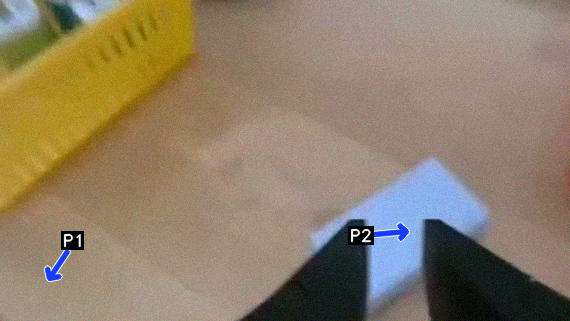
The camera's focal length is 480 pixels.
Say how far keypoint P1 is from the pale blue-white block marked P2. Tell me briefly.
Looks like 15.1 cm.
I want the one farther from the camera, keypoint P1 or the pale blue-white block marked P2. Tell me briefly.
keypoint P1
